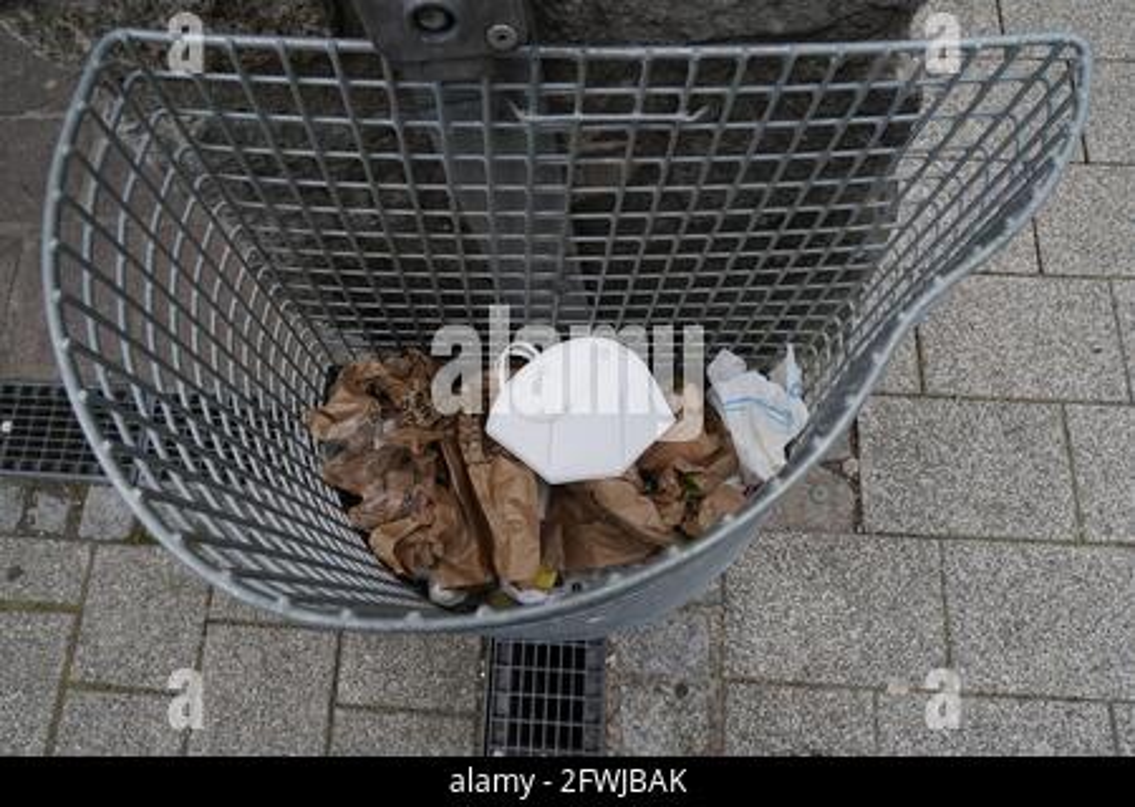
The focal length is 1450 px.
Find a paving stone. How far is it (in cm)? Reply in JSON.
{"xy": [995, 730], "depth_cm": 131.8}
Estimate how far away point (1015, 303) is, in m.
1.464
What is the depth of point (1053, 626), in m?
1.348
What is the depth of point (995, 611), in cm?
135.1
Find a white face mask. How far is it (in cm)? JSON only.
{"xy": [578, 409], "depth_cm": 108.5}
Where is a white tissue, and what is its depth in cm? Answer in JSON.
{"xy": [757, 412], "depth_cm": 114.3}
